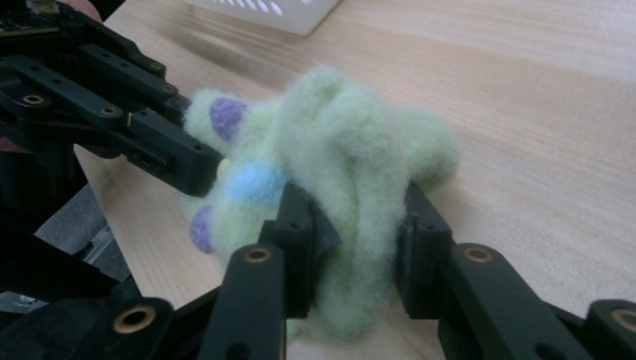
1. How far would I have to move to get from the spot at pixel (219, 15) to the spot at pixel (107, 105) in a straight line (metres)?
Around 0.188 m
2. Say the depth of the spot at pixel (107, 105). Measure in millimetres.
Around 127 mm
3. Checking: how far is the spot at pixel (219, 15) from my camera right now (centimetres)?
Around 27.8 cm
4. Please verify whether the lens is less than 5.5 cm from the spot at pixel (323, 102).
No
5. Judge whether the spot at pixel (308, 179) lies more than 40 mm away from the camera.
Yes
